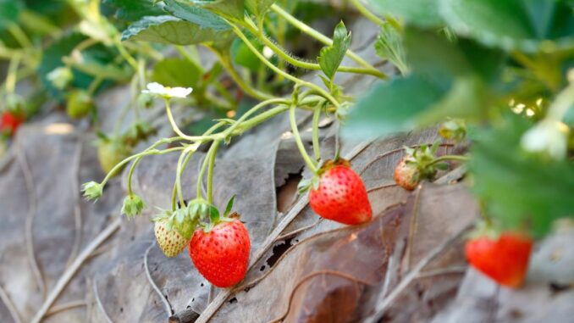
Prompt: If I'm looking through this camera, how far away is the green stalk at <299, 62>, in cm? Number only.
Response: 61.9

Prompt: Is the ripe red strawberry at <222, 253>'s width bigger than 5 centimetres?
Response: no

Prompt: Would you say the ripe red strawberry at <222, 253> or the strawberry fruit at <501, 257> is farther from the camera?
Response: ripe red strawberry

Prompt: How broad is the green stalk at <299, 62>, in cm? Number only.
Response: 0.3

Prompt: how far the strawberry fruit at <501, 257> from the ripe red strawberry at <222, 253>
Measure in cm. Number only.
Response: 17.1

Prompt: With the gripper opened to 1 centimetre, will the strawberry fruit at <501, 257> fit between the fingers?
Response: no

